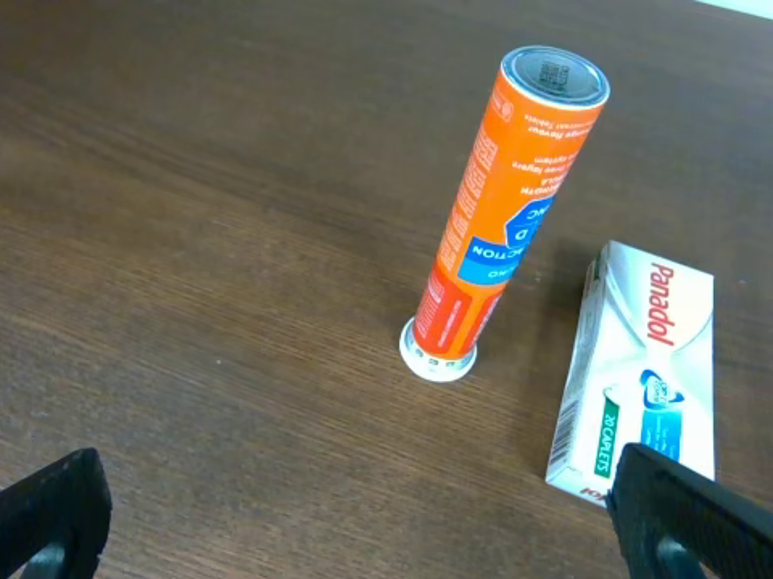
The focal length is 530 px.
Output the position of the orange cylindrical tube relative to the camera: x, y, z in cm, axes x right, y down, z forward.
4.6, -5.0, 13.0

